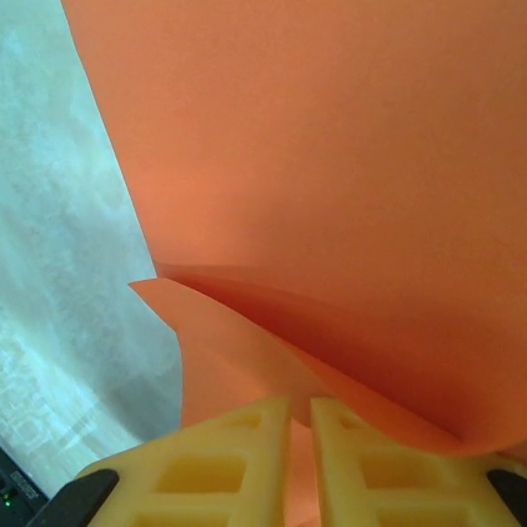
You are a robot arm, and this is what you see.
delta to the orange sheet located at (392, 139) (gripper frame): right 1cm / up 6cm / back 1cm
